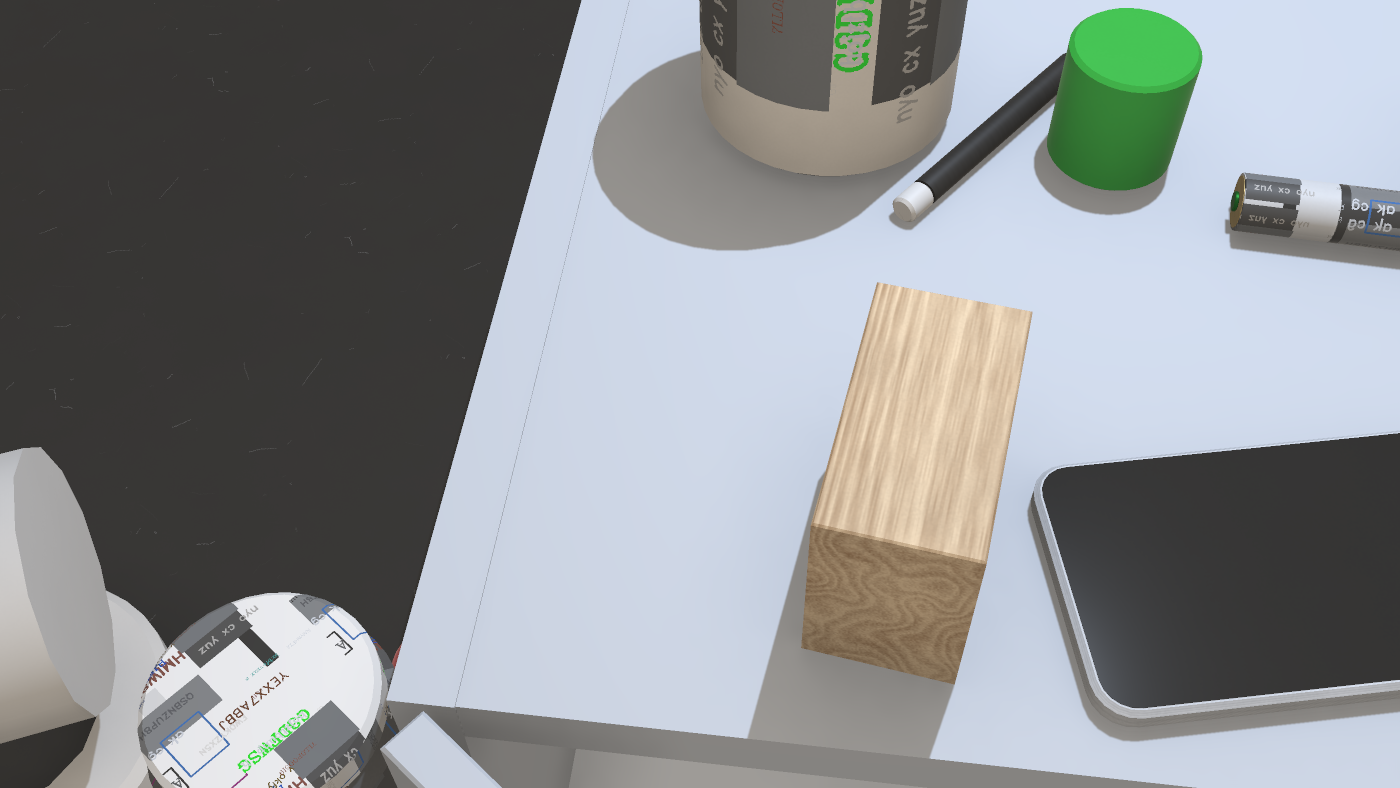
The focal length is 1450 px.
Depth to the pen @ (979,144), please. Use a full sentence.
The camera is separated from the pen @ (979,144) by 47cm.
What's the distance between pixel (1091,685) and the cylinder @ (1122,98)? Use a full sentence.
The 3D distance between pixel (1091,685) and the cylinder @ (1122,98) comes to 19cm.
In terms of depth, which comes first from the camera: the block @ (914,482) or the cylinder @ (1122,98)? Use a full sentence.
Of the block @ (914,482) and the cylinder @ (1122,98), the shallower in depth is the block.
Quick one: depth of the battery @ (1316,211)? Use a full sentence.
From the viewpoint of this photo, the battery @ (1316,211) is 44cm away.
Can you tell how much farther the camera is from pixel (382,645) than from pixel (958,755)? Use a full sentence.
With pixel (958,755) set to zero depth, pixel (382,645) sits at 26cm.
